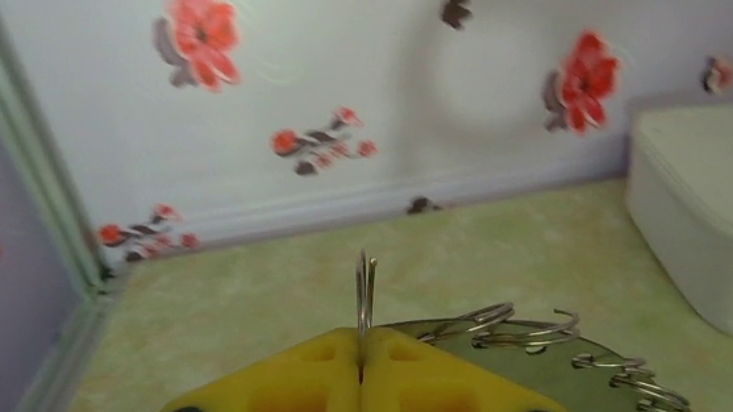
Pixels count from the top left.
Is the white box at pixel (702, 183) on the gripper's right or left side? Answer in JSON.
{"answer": "right"}
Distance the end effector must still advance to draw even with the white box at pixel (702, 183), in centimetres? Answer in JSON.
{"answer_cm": 28.8}
